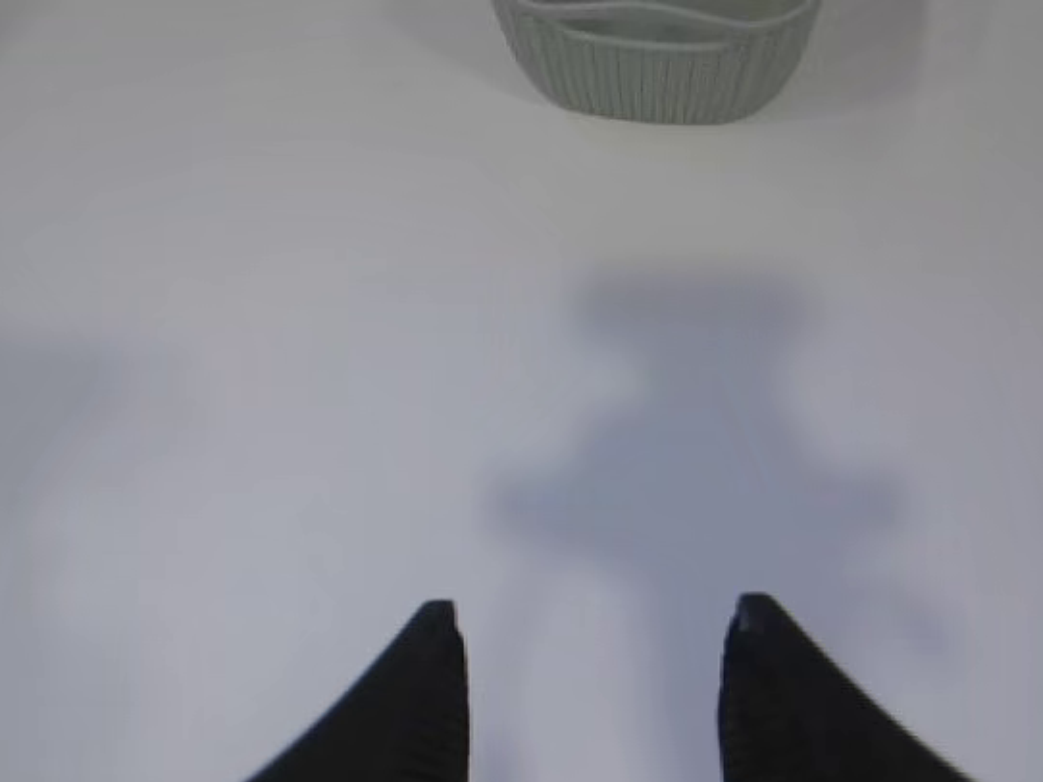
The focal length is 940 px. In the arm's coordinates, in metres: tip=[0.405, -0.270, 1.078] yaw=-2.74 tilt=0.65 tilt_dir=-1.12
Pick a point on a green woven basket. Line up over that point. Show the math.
Green woven basket: at (682, 62)
Spot straight below the gripper: (604, 633)
Offset right in the image ≈ 0.037 m
Offset up in the image ≈ 0.241 m
Image right, in the arm's axes = (cos(yaw), sin(yaw)) = (cos(-2.74), sin(-2.74)) = (-0.920, -0.391)
Image up, in the arm's axes = (-sin(yaw), cos(yaw)) = (0.391, -0.920)
Move = offset right × image right + offset up × image up = 0.037 × (-0.920, -0.391) + 0.241 × (0.391, -0.920) = (0.060, -0.236) m
New position = tip + move = (0.405, -0.270) + (0.060, -0.236) = (0.465, -0.506) m
Distance to move = √(0.060² + (-0.236)²) = 0.244 m
Lined up before the move (within 0.02 m)? 0.244 ≥ 0.02, so no
